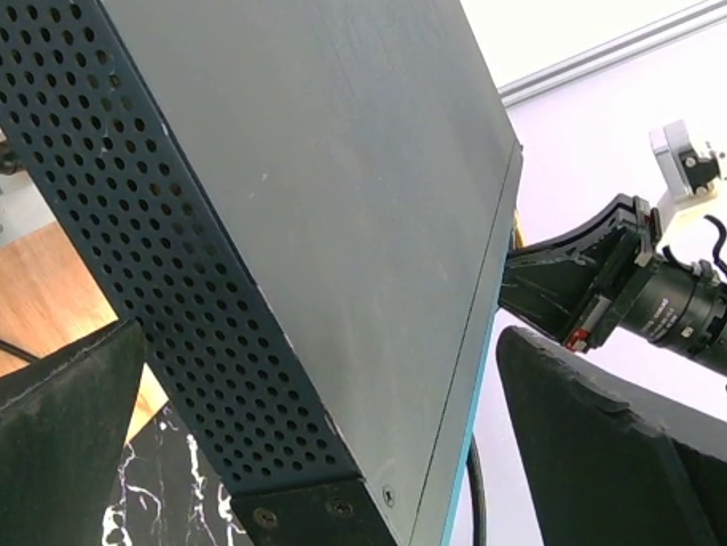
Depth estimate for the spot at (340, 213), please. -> 18.4 cm
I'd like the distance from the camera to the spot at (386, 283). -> 19.9 cm
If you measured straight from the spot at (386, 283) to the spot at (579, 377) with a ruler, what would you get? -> 9.5 cm
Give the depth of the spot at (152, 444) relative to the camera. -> 49.9 cm
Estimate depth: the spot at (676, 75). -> 93.0 cm
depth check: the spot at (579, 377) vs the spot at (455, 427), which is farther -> the spot at (455, 427)
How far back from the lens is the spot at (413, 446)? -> 18.2 cm
